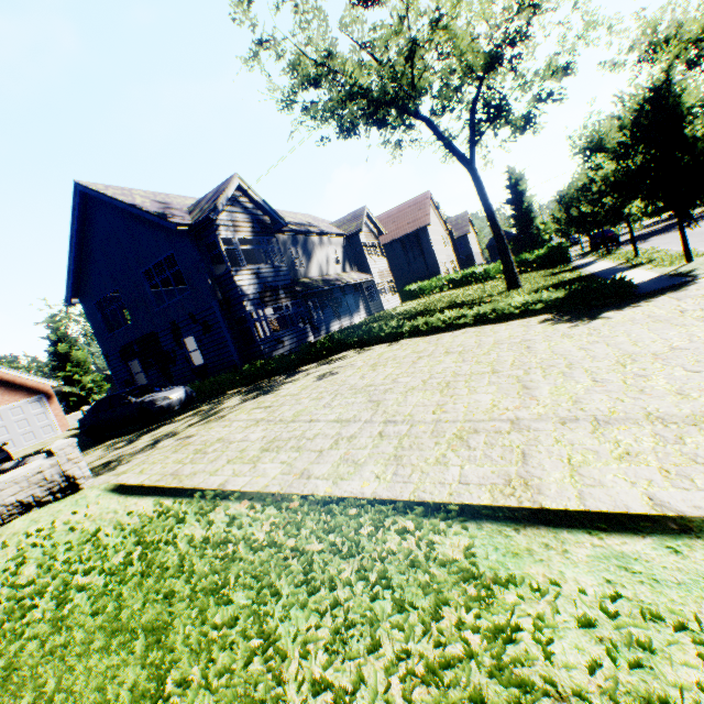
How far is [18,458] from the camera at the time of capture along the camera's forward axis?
20484 mm

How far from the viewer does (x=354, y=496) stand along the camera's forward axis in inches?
164

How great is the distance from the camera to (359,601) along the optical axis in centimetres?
280

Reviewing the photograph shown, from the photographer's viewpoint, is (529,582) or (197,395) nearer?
(529,582)

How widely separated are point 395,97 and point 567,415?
2292cm

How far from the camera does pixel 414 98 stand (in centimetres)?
1784

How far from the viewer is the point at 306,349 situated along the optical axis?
15047mm

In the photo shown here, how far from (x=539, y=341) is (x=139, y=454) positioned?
9.93 metres

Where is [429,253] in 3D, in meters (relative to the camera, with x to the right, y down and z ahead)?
(8.55, -10.86, 38.81)

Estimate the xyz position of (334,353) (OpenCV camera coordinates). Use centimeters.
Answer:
(-74, 7, 1530)

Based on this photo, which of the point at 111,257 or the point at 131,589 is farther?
the point at 111,257

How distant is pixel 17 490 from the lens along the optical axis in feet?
20.8

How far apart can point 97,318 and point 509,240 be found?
5408 cm

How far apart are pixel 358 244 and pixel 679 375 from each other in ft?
99.9

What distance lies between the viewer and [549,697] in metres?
1.94

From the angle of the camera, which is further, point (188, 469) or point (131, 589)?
point (188, 469)

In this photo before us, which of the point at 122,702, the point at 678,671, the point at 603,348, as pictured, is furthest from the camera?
the point at 603,348

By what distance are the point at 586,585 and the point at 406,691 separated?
1.43 metres

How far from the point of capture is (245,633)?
278cm

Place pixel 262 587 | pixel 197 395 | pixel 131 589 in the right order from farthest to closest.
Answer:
pixel 197 395
pixel 131 589
pixel 262 587

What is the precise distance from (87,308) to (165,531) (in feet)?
68.8

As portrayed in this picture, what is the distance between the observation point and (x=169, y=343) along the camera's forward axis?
58.6ft

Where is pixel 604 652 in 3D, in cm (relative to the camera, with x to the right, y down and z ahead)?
(149, 177, 207)
